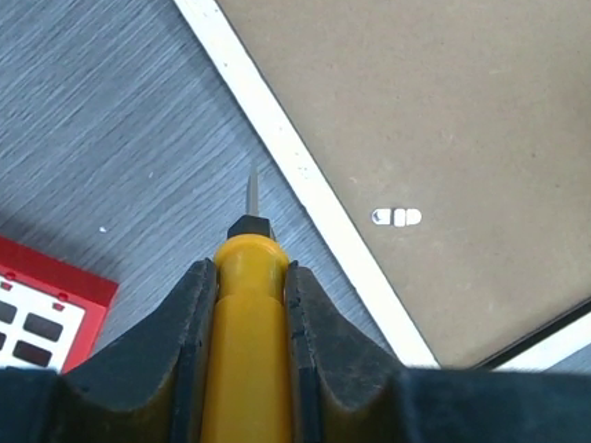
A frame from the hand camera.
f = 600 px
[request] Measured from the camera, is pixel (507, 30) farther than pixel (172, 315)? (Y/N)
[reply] Y
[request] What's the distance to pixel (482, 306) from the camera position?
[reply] 311 millimeters
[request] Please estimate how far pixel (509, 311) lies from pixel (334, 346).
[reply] 246 millimeters
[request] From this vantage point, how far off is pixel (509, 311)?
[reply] 313 millimeters
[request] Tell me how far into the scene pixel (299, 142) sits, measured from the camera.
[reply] 278 millimeters
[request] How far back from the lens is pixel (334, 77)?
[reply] 275 millimeters
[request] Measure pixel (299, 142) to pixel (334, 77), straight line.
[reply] 34 millimeters
